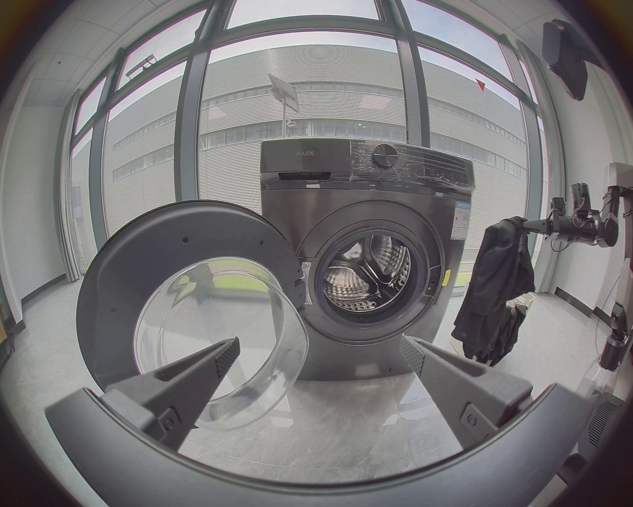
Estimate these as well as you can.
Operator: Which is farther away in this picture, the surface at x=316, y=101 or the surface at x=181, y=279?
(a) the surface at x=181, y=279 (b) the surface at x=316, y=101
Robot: b
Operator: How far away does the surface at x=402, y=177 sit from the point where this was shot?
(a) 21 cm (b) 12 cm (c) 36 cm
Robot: c
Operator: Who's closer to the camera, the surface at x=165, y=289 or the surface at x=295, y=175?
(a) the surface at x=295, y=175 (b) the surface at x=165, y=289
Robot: b
